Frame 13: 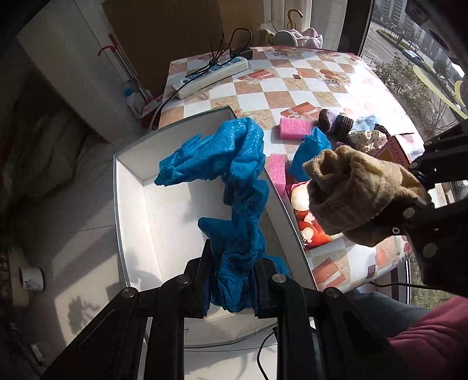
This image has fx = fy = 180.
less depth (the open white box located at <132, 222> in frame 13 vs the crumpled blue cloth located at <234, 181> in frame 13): the crumpled blue cloth
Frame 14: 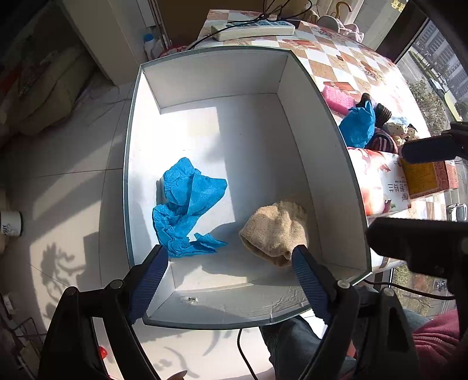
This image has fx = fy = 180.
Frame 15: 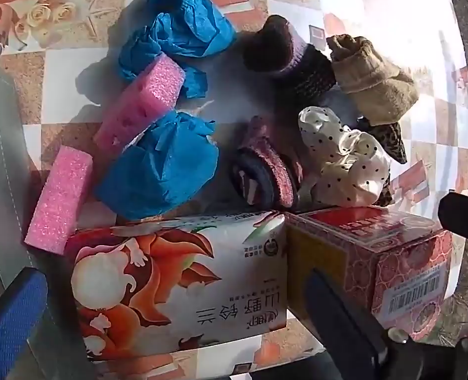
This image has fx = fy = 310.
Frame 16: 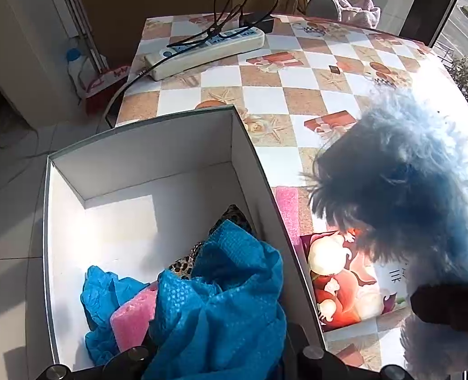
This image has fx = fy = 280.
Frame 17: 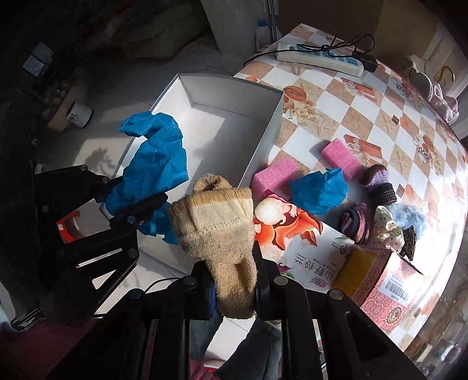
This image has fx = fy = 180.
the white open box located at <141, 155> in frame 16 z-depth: 29.3 centimeters
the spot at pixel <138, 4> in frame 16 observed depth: 85.6 centimeters
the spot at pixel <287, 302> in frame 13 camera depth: 6.1 centimeters
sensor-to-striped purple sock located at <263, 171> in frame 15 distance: 21.0 centimeters
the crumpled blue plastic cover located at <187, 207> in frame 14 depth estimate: 18.8 centimeters
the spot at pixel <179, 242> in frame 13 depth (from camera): 28.1 centimeters
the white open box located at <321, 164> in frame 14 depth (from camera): 18.7 centimeters
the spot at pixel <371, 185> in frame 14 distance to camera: 17.1 centimeters
